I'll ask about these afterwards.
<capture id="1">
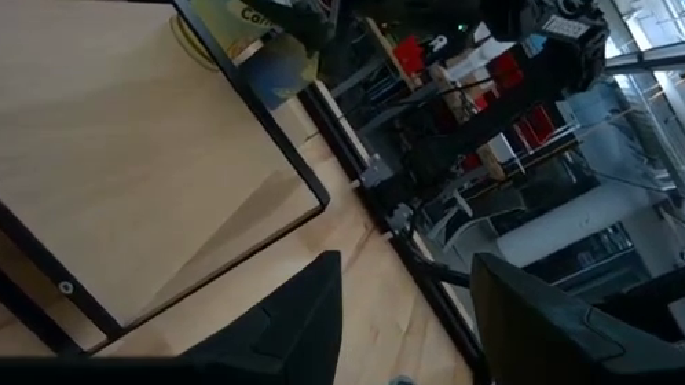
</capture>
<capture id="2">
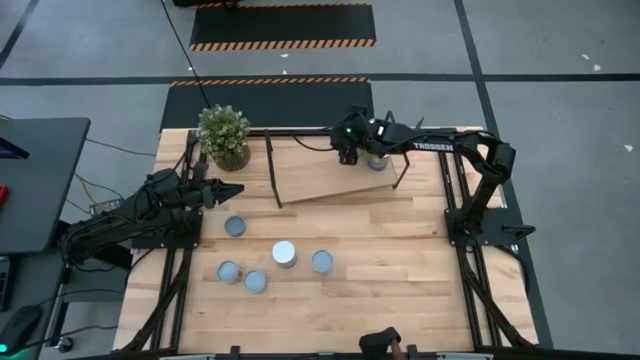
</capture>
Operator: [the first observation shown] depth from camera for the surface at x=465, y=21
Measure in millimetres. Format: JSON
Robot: {"result_mm": 395}
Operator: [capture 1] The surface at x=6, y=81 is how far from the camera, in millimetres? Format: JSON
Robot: {"result_mm": 263}
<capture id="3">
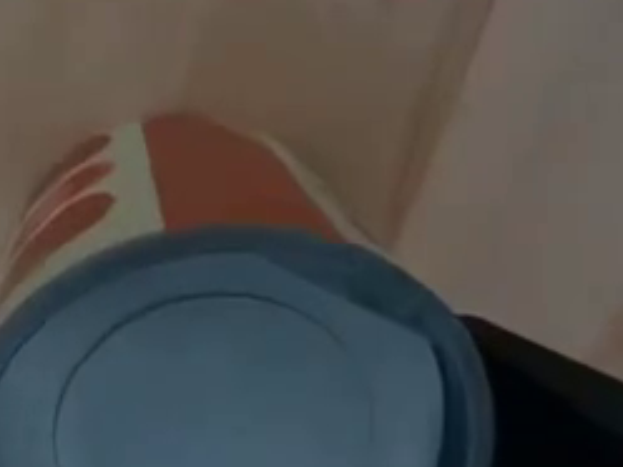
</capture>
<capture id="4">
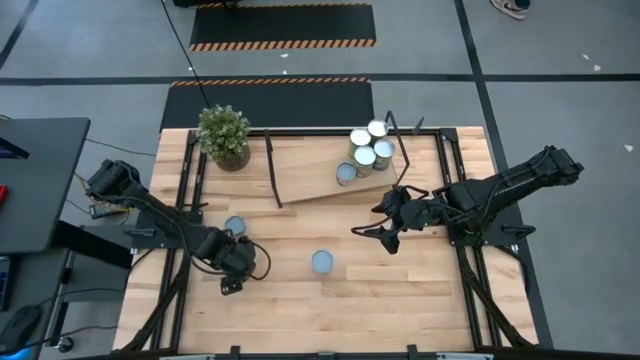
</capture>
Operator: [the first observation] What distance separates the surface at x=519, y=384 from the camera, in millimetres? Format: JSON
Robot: {"result_mm": 78}
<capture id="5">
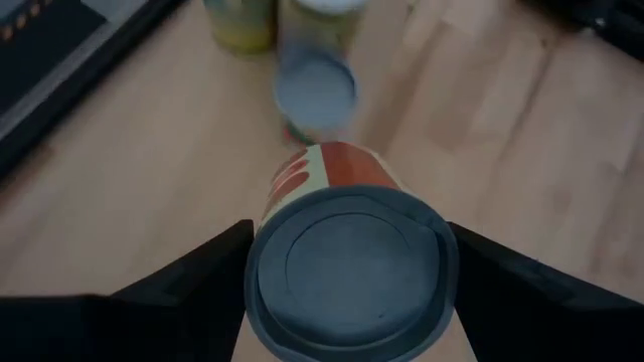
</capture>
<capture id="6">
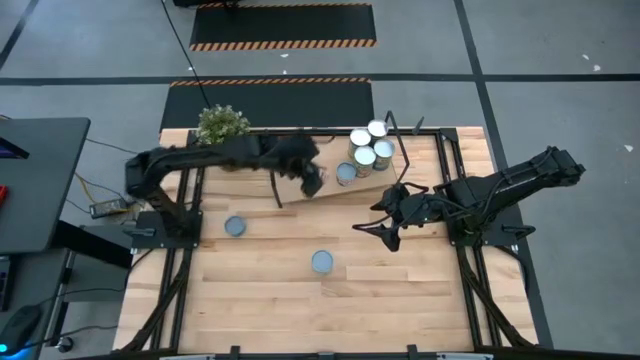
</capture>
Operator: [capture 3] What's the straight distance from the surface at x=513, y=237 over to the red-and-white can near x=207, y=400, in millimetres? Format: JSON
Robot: {"result_mm": 94}
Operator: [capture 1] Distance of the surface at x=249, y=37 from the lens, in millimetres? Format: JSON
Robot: {"result_mm": 453}
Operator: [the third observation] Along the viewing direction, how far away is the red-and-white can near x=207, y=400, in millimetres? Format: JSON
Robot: {"result_mm": 90}
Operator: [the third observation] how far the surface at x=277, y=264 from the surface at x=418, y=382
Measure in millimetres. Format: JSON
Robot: {"result_mm": 22}
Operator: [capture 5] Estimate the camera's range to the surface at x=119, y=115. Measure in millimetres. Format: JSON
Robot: {"result_mm": 276}
